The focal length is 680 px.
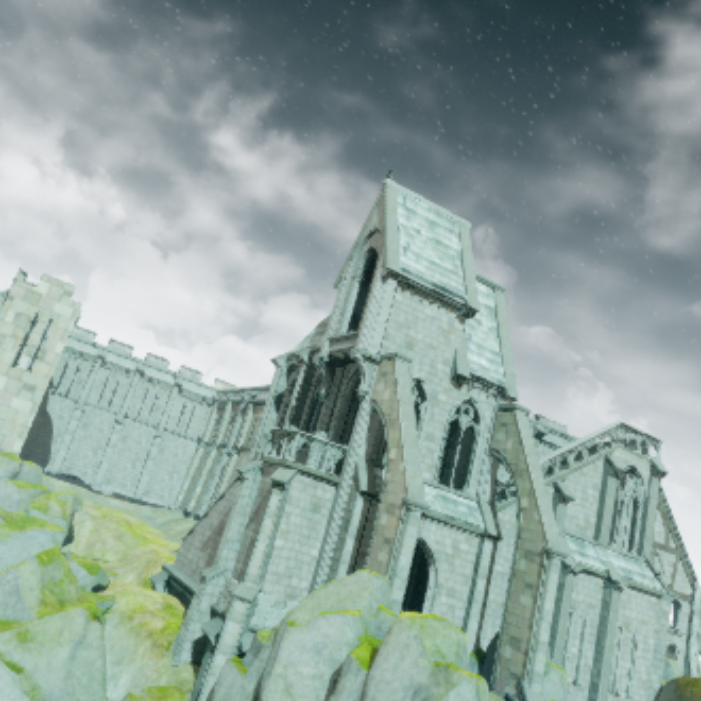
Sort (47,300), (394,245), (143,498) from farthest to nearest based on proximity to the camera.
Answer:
(143,498)
(47,300)
(394,245)

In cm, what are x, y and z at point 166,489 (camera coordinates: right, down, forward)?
(-1650, 1231, 6158)

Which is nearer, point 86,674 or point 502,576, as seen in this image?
point 86,674

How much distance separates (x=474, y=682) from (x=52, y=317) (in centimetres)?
3768

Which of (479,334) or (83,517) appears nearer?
(479,334)

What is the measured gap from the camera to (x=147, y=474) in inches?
2379

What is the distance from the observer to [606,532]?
122 ft

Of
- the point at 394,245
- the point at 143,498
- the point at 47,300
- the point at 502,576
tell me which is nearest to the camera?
the point at 394,245

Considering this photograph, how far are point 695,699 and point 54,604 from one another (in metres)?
22.8

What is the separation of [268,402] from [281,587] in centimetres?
1295

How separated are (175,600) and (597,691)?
20236 millimetres

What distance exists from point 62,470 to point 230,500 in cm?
2996

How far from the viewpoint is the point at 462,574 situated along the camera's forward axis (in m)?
31.5

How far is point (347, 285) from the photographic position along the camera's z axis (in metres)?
34.7

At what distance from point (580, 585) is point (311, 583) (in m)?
14.3

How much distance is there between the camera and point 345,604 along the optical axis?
77.7 feet

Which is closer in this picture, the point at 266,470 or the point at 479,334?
the point at 266,470

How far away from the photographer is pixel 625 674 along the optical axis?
36.1m

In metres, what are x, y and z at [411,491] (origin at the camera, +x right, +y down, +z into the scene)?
(2.15, 5.11, 25.85)

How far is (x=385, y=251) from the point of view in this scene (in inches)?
1245

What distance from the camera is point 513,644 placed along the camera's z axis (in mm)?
28677

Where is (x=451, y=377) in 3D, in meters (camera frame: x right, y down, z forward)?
(4.71, 1.20, 32.90)

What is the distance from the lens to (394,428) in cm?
2814
